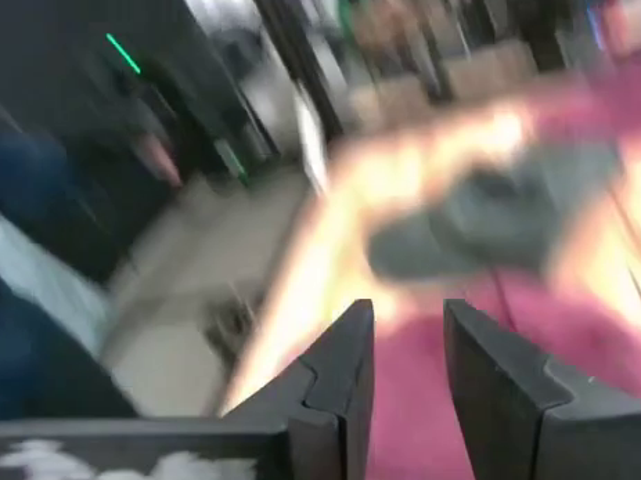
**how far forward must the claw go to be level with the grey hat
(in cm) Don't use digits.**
Thirty-two centimetres.

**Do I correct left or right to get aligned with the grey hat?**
Right.

